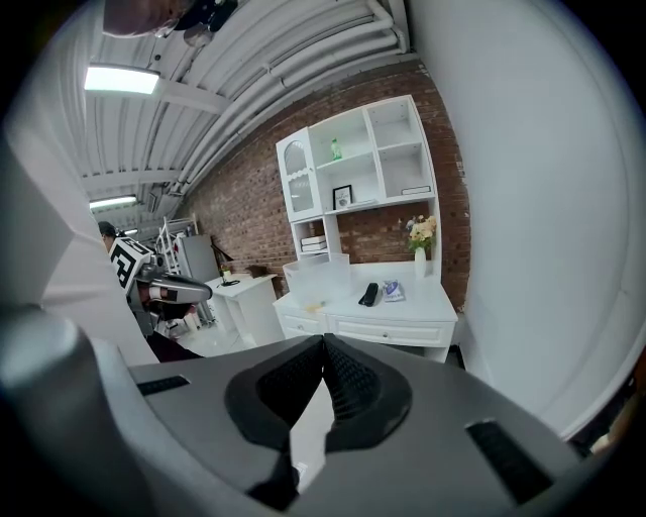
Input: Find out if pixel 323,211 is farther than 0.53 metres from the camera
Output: yes
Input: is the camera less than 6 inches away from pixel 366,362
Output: yes
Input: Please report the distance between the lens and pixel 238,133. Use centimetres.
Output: 138.7 centimetres
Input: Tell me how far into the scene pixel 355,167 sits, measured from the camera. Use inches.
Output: 39.8 inches
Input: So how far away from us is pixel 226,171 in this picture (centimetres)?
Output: 183.3 centimetres
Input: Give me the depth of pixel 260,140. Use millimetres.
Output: 1458 millimetres
